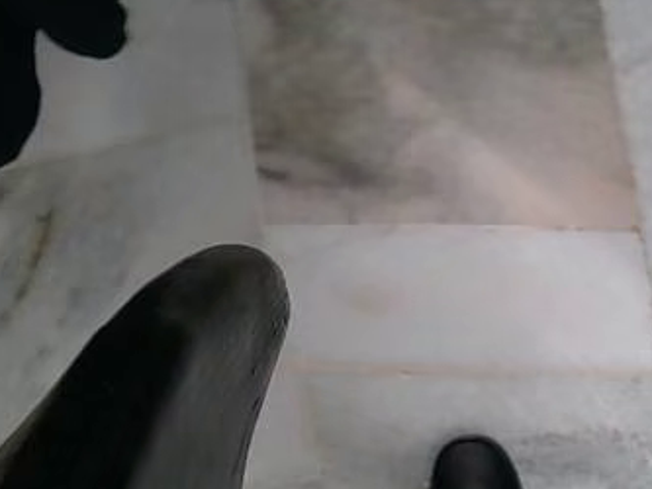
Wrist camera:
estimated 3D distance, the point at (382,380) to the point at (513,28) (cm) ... 31.5
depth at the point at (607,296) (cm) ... 61.4
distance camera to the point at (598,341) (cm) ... 61.2
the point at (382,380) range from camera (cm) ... 64.6
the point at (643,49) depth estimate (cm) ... 63.0
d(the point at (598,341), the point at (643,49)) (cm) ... 24.4
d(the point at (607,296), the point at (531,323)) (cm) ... 6.5
